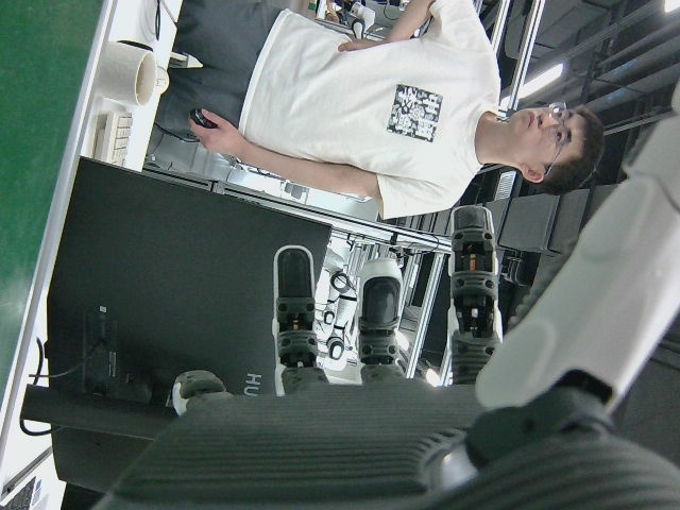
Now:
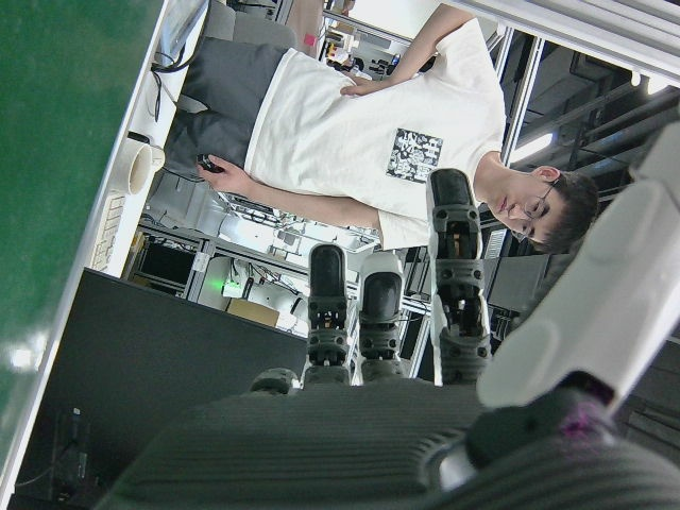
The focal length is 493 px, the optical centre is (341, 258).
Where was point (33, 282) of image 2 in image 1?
[55, 21]
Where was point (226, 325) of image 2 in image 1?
[245, 211]
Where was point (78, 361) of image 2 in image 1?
[99, 257]
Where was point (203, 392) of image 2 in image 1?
[225, 282]
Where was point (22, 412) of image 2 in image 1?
[54, 189]
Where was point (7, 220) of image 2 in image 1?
out of view
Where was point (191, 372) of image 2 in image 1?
[212, 261]
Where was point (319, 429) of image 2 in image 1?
on the gripper
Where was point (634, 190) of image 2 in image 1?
on the gripper
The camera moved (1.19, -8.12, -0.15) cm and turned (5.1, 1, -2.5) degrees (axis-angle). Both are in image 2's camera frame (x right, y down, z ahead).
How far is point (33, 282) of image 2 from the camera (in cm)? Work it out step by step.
Same point in image 1: (55, 21)
Lens distortion: small
With the camera's turn undone = (55, 21) rotated by (-5.1, -1, 2.5) degrees = (64, 59)
Disparity in y = 59 - 282 = -223 px
Pixels from centre = 59 - 258 = -199 px
Depth = (focal length * move down - pixels from centre * move ahead) / disparity = (493 * (-8.12) - (-199) * (-0.15)) / (-223) = (-4003.16 - 29.85) / (-223) = -4033.01 / (-223) = 18.1 cm
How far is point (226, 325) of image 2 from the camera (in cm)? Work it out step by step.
Same point in image 1: (245, 211)
Lens distortion: small
With the camera's turn undone = (245, 211) rotated by (-5.1, -1, 2.5) degrees = (238, 251)
Disparity in y = 251 - 325 = -74 px
Pixels from centre = 251 - 258 = -7 px
Depth = (focal length * move down - pixels from centre * move ahead) / disparity = (493 * (-8.12) - (-7) * (-0.15)) / (-74) = (-4003.16 - 1.05) / (-74) = -4004.21 / (-74) = 54.1 cm
